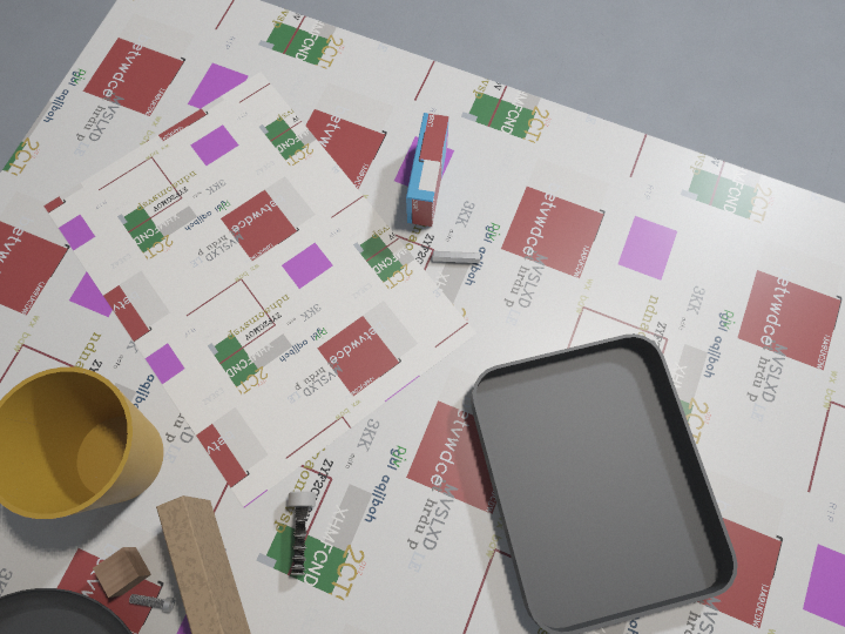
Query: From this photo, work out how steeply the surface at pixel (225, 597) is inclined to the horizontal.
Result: 90°
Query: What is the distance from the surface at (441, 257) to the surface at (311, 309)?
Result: 10.8 cm
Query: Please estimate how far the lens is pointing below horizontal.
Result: 72°
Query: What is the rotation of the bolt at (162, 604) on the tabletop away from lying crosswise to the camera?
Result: 9°
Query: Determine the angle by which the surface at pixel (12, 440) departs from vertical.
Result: 9°
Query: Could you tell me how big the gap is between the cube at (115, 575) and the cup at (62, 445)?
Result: 2.9 cm
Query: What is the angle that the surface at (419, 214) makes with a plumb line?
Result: 0°
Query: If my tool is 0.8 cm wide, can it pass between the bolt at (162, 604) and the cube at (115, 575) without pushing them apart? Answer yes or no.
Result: no
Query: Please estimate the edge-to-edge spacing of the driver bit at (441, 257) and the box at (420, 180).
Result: 2.2 cm
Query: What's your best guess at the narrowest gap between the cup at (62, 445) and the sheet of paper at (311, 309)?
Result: 2.0 cm
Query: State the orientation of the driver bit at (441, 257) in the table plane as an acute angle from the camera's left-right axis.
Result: 3°
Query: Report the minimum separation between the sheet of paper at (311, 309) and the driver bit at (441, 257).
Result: 1.0 cm
